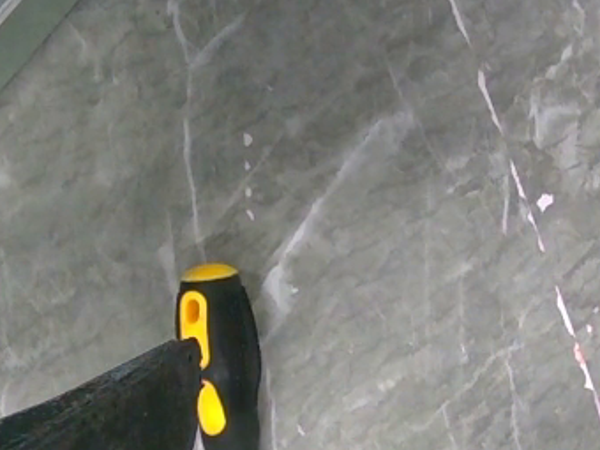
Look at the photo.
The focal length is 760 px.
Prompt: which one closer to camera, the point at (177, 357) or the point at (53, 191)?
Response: the point at (177, 357)

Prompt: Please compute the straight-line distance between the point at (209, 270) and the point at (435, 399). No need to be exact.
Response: ~110 millimeters

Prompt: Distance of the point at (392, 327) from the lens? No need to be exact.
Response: ~319 millimeters

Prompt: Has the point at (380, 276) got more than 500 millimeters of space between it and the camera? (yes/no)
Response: no

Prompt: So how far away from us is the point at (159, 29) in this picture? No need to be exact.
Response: ~317 millimeters

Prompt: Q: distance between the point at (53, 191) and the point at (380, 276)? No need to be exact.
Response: ~130 millimeters

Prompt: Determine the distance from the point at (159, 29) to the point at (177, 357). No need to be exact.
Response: ~203 millimeters

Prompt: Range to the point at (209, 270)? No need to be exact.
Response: ~295 millimeters

